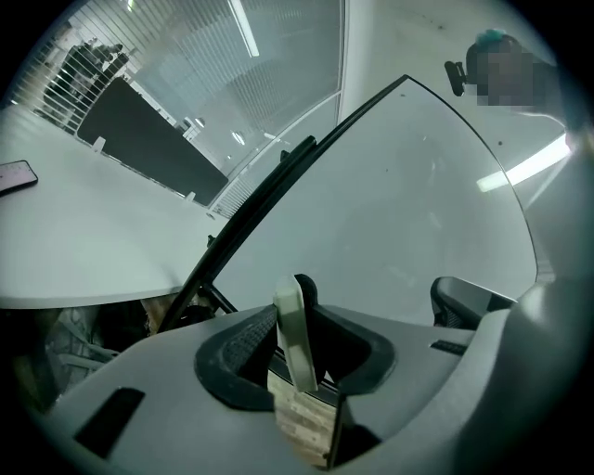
[request] Please report the distance between the lens and the spot at pixel <174, 172>. Reply in plain English.
[reply] The distance between the lens and the spot at pixel <174, 172> is 0.489m.
[request] What distance separates the spot at pixel <390, 129> from the camera? Reply in plain English.
[reply] From the viewpoint of this photo, the spot at pixel <390, 129> is 0.212m away.
[request] What's nearer the camera in this picture, the spot at pixel <324, 127> or the spot at pixel <326, 232>? Reply in plain English.
[reply] From the camera's viewpoint, the closer of the spot at pixel <324, 127> and the spot at pixel <326, 232> is the spot at pixel <326, 232>.
[request] Which one is deeper in the image, the spot at pixel <246, 247> or the spot at pixel <264, 139>? Reply in plain English.
[reply] Between the spot at pixel <264, 139> and the spot at pixel <246, 247>, the object deeper in the scene is the spot at pixel <264, 139>.
[request] Give me the depth of the spot at pixel <234, 227>. Reply in plain English.
[reply] The distance between the lens and the spot at pixel <234, 227> is 0.197m.
